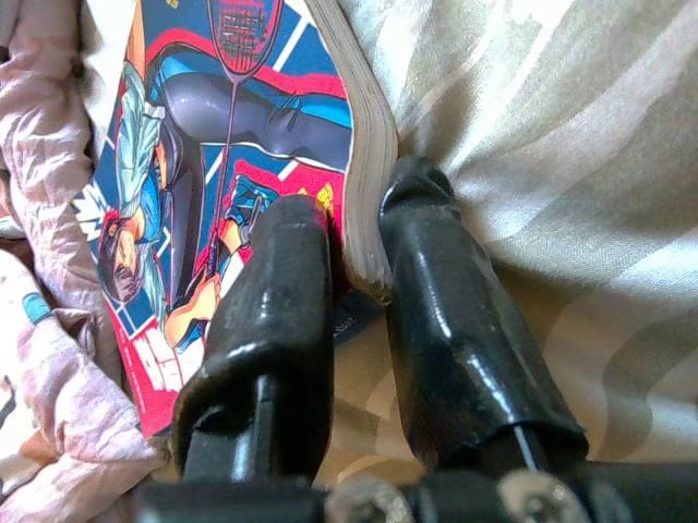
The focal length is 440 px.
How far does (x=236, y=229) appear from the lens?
13.9cm

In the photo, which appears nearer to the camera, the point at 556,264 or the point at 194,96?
the point at 556,264

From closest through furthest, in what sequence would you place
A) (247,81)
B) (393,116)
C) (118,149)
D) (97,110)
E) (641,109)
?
(641,109) < (393,116) < (247,81) < (118,149) < (97,110)

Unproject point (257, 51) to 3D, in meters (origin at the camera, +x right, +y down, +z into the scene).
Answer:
(-0.024, -0.058, 0.121)

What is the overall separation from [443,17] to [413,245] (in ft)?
0.158

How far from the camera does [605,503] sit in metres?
0.049

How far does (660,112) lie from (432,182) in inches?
1.55

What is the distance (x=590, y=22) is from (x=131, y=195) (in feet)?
0.685

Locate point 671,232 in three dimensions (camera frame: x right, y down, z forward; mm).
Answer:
(54, -4, 70)

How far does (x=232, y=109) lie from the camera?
13.6 centimetres

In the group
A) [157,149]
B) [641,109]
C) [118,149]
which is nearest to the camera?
[641,109]

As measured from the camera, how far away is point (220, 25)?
0.131 m

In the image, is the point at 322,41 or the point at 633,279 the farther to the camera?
the point at 322,41

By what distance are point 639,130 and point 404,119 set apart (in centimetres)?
4.4

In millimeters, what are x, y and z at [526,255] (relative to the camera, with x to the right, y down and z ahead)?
(35, -1, 84)

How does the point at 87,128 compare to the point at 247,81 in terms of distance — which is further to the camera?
the point at 87,128

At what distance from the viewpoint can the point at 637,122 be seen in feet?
0.221

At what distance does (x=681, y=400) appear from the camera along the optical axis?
8.1 cm

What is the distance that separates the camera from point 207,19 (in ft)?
0.443

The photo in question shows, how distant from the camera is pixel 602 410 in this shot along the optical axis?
0.294 ft

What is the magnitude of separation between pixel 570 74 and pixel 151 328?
20.8 centimetres

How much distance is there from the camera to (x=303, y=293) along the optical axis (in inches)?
2.45
